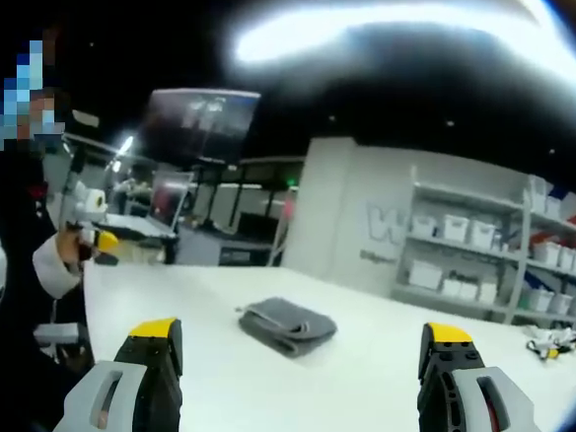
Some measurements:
In this image, pixel (272, 229) is behind pixel (321, 311) by roughly 10 feet.
The actual distance between pixel (340, 258) and pixel (272, 229) is close to 5 feet.
The distance from the camera to pixel (384, 284) is 8 feet.
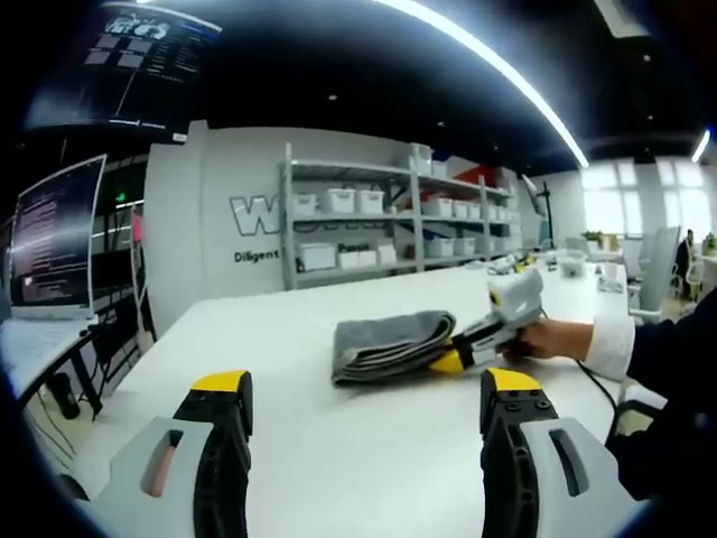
The actual distance between pixel (254, 293) and pixel (510, 376) is close to 9 feet.
The distance from the camera to pixel (193, 219) is 7 feet.
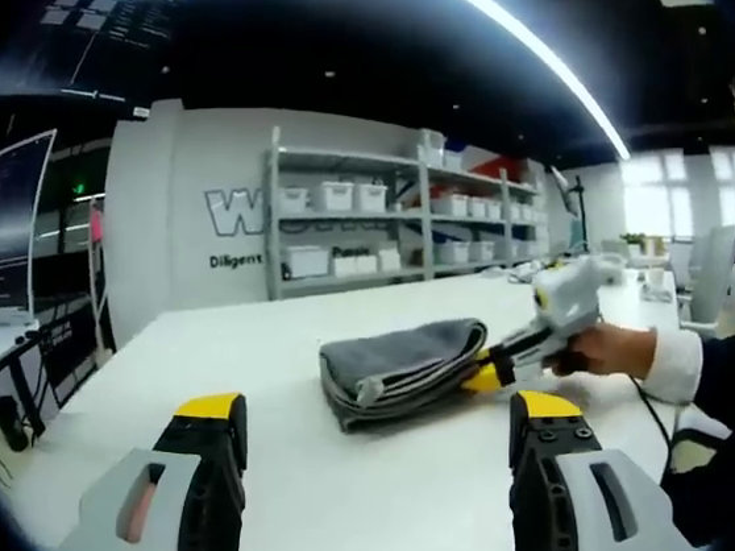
The actual distance between pixel (361, 324) and pixel (252, 276) is close to 7 feet.
The distance from the camera to pixel (361, 324) is 2 feet.
